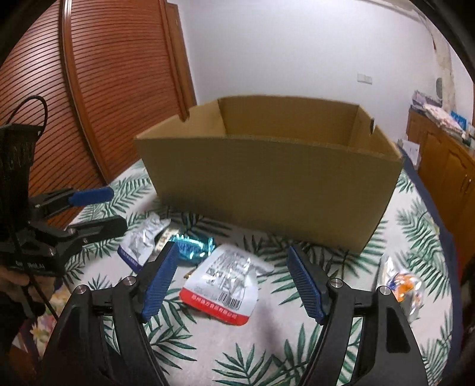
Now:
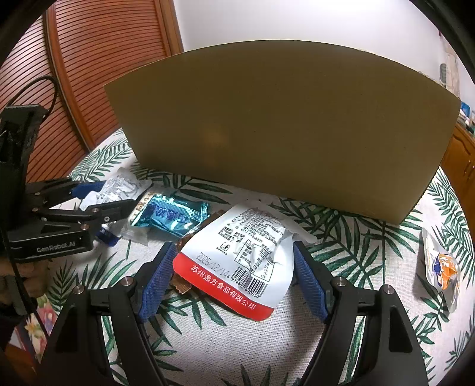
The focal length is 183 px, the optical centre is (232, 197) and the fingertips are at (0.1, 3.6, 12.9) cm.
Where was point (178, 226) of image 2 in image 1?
[195, 256]
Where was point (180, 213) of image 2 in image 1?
[195, 246]
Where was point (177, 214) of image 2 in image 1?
[193, 247]
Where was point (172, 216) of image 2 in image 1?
[189, 249]
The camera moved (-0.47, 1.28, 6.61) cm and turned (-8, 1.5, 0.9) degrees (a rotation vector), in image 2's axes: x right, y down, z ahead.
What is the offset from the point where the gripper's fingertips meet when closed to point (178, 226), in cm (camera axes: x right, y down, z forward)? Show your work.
Same point in image 1: (195, 256)
Lens distortion: small
With the camera's turn undone = (195, 256) rotated by (8, -1.5, -0.9) degrees = (192, 230)
Shift in x = 192 − 178 = 14 px
Pixels from centre = 192 − 232 = -40 px
Depth = (focal length × move right − pixels from centre × move ahead) ÷ shift = (183 × (-0.47) − (-40) × 6.61) ÷ 14 = (-86.01 − (-264.4)) ÷ 14 = 178.39 ÷ 14 = 12.7 cm
Right of the camera ≈ -3.9 cm
Down from the camera ≈ 2.2 cm
Offset = (right, down, depth) − fingertips = (-3.9, 2.2, 12.7) − (0.1, 3.6, 12.9) = (-4.0, -1.4, -0.2) cm
Between the fingers? maybe
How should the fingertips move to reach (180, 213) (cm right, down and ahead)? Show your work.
Same point in image 1: (195, 246)
Lens distortion: small
With the camera's turn undone = (195, 246) rotated by (8, -1.5, -0.9) degrees = (192, 220)
Shift in x = 192 − 180 = 12 px
Pixels from centre = 192 − 232 = -40 px
Depth = (focal length × move right − pixels from centre × move ahead) ÷ shift = (183 × (-0.47) − (-40) × 6.61) ÷ 12 = (-86.01 − (-264.4)) ÷ 12 = 178.39 ÷ 12 = 14.9 cm
Right of the camera = (x − centre x) × depth ÷ focal length = (180 − 232) × 14.9 ÷ 183 = -4.2 cm
Down from the camera = (y − centre y) × depth ÷ focal length = (213 − 197) × 14.9 ÷ 183 = 1.3 cm
Offset = (right, down, depth) − fingertips = (-4.2, 1.3, 14.9) − (0.1, 3.6, 12.9) = (-4.3, -2.3, 2.0) cm
Between the fingers? no
